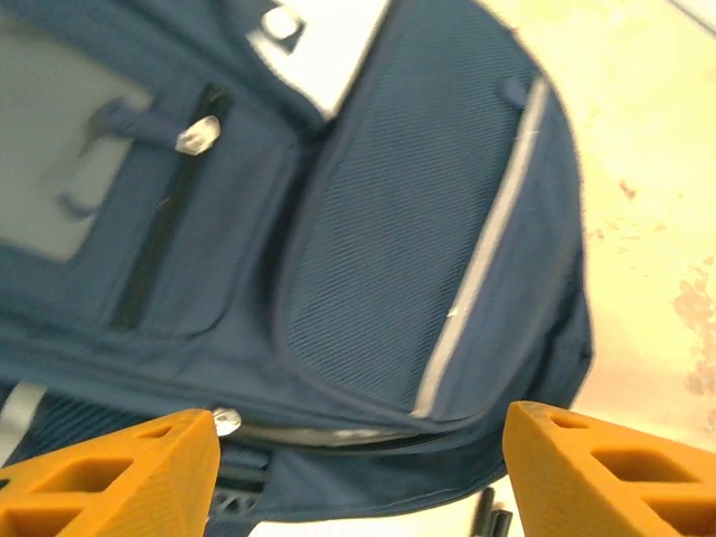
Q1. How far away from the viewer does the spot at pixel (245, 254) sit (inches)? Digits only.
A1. 7.6

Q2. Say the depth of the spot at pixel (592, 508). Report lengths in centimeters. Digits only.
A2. 6.1

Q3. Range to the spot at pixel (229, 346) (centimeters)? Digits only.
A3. 18.9

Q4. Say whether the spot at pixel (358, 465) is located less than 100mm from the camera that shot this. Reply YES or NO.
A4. NO

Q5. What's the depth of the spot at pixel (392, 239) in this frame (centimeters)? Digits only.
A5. 21.9

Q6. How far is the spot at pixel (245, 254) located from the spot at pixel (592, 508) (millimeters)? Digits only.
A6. 160

